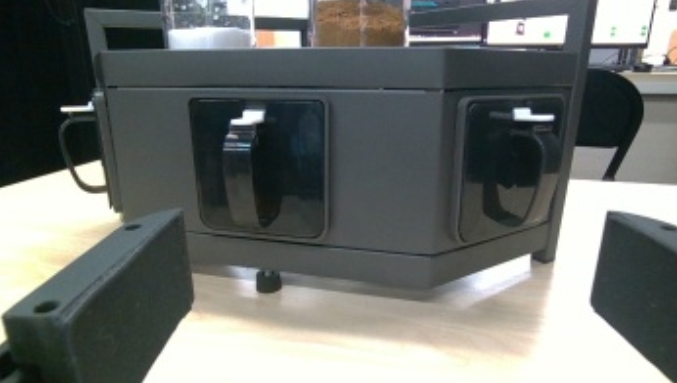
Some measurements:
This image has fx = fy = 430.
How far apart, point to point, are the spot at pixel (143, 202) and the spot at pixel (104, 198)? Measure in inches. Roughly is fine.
7
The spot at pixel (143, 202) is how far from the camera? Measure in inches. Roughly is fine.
8
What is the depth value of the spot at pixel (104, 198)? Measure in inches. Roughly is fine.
14
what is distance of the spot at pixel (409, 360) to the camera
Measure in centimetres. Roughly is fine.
15
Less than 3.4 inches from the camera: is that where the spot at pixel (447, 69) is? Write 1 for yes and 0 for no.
0
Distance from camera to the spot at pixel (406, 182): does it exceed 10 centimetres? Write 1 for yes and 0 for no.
1
